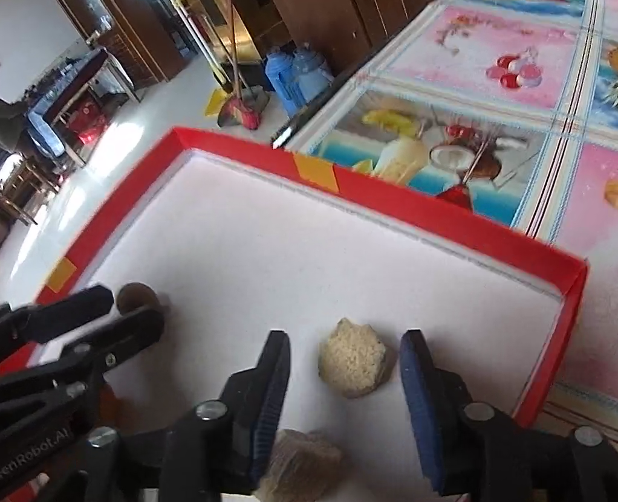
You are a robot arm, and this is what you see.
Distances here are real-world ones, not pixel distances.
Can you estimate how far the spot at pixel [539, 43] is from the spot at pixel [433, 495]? Approximately 299 millimeters.
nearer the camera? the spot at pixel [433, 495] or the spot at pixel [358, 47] The spot at pixel [433, 495].
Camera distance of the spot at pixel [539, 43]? Approximately 212 millimeters.
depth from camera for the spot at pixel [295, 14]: Approximately 1337 millimeters.
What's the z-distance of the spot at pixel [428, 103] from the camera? Approximately 212 millimeters.
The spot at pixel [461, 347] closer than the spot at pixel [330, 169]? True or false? True.
